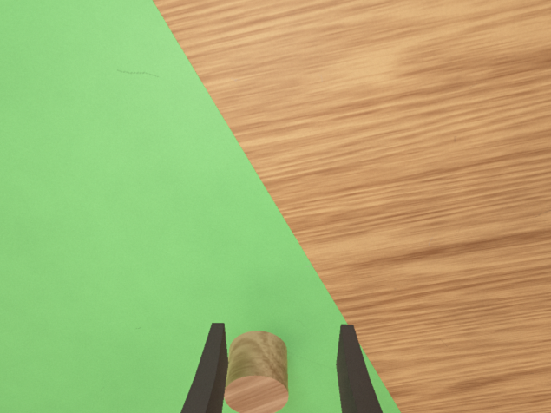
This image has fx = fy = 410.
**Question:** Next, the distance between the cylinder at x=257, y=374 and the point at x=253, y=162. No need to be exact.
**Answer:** approx 8 centimetres

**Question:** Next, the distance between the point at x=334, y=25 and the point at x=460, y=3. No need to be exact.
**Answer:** approx 3 centimetres

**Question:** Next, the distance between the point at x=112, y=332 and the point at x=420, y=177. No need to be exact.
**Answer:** approx 14 centimetres

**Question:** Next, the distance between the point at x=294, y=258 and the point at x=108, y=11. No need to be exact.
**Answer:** approx 10 centimetres

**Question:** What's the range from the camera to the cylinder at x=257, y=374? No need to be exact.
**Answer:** I'd say 15 centimetres.

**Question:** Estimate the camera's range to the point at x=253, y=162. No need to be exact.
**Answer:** Estimated at 13 centimetres.

